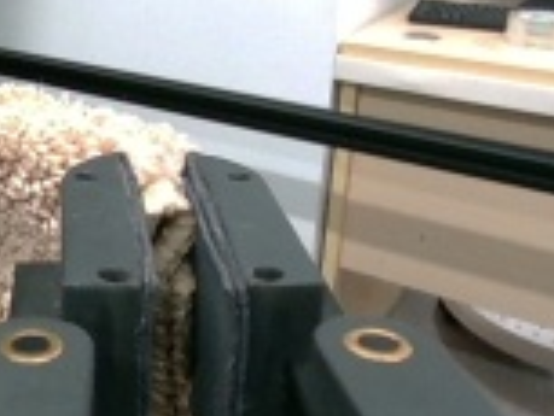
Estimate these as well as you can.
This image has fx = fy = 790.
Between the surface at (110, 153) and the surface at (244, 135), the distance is 1.31 m.
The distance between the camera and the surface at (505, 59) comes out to 1.25 m.
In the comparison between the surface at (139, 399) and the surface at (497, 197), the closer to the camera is the surface at (139, 399).
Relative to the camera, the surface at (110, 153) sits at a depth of 0.12 m.
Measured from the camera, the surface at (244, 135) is 1.43 m away.
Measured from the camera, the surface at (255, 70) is 1.36 m away.
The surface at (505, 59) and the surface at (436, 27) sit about 0.18 m from each other.
